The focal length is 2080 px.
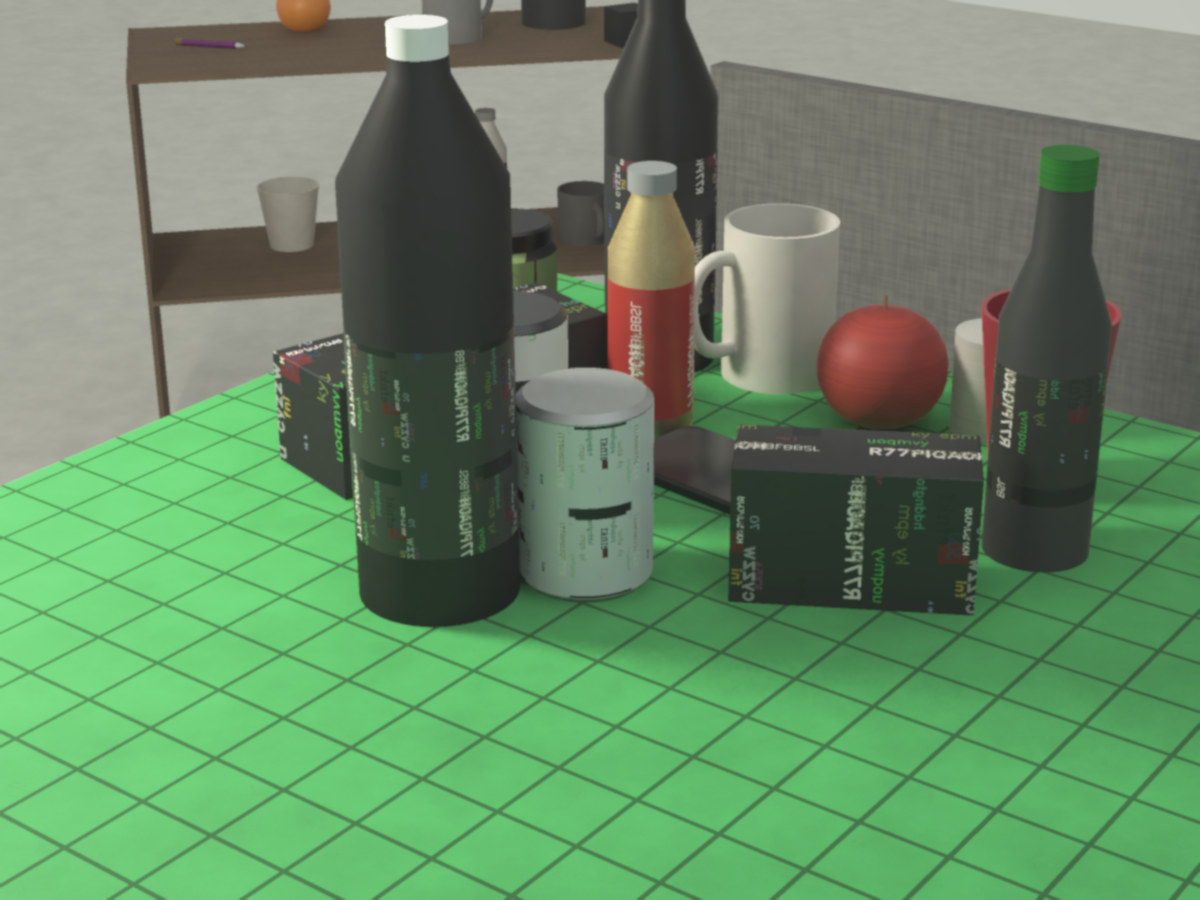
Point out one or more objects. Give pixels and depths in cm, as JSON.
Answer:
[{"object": "bottle", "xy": [1050, 381], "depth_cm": 110.5}]

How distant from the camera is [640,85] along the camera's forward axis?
4.409ft

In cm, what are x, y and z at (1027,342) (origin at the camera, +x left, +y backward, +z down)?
(-22.7, -110.3, -5.7)

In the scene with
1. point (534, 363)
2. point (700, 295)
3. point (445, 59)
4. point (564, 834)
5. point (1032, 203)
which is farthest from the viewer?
point (1032, 203)

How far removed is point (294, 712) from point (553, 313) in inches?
11.39

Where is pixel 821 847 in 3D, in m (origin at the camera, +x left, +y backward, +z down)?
(-0.097, -0.914, 0.175)

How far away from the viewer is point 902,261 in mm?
1741

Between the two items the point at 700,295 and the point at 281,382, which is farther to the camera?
the point at 700,295

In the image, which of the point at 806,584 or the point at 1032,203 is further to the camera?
the point at 1032,203

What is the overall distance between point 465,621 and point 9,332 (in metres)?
2.709

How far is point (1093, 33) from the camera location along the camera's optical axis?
567.4 centimetres

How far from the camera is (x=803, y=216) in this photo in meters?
1.410

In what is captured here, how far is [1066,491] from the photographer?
44.57 inches

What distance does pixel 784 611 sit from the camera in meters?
1.112

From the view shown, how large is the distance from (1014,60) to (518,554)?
4.542 metres

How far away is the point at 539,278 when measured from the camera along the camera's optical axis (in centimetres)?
141.9

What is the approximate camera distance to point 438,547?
1079 mm

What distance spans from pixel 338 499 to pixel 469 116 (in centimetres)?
30.7
